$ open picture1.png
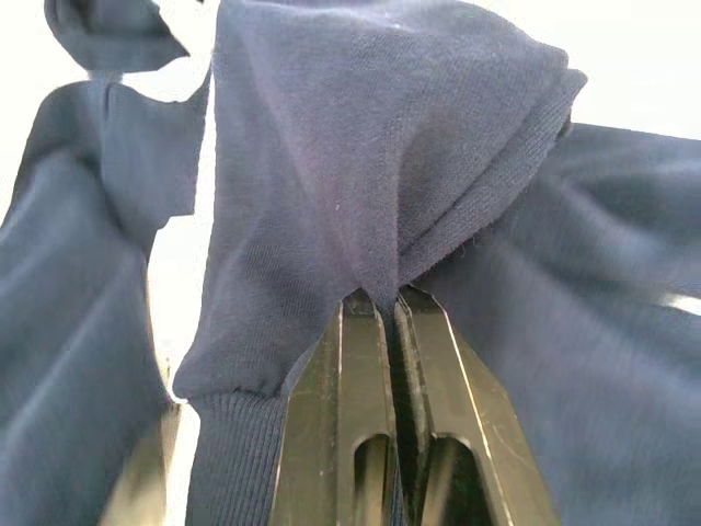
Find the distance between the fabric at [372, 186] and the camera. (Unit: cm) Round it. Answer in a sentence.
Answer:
The camera is 8 centimetres from the fabric at [372, 186].
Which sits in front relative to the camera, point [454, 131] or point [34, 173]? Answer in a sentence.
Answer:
Pretty sure it's point [454, 131].
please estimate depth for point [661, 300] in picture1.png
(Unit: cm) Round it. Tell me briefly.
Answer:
Around 11 centimetres.
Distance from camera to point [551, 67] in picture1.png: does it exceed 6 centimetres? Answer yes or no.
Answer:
Yes
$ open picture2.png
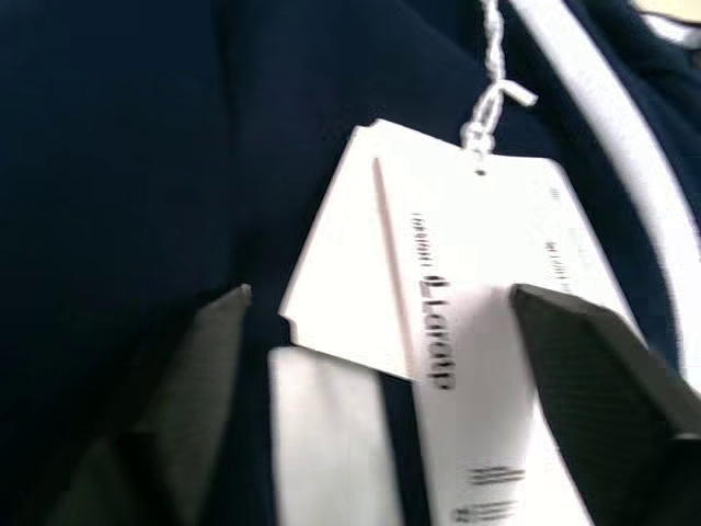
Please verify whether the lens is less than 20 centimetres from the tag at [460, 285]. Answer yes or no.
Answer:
Yes
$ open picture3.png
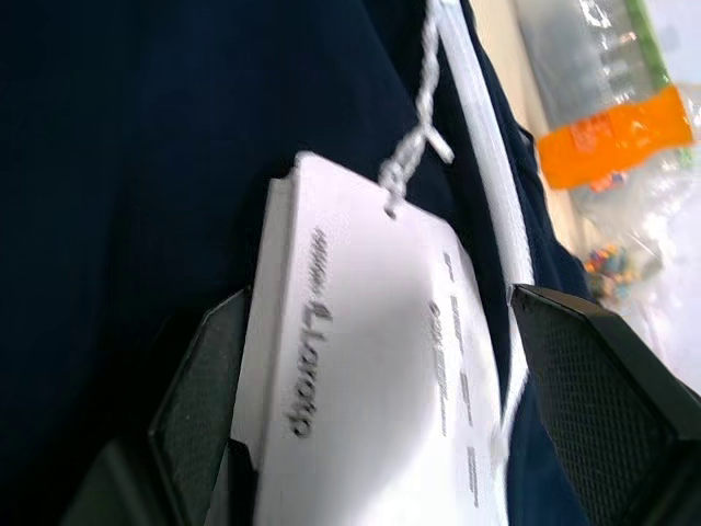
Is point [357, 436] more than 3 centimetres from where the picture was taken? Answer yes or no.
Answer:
Yes
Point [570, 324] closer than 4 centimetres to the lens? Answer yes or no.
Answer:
No
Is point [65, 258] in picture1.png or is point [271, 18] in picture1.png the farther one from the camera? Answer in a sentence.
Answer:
Point [65, 258] in picture1.png, it's more distant.
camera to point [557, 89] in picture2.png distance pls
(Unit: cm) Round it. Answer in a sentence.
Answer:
The camera is 14 centimetres from point [557, 89] in picture2.png.
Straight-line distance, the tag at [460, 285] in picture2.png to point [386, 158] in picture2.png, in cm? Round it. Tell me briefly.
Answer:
Roughly 4 centimetres in a straight line.
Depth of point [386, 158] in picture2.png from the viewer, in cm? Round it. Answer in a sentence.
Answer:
Its depth is about 12 centimetres.
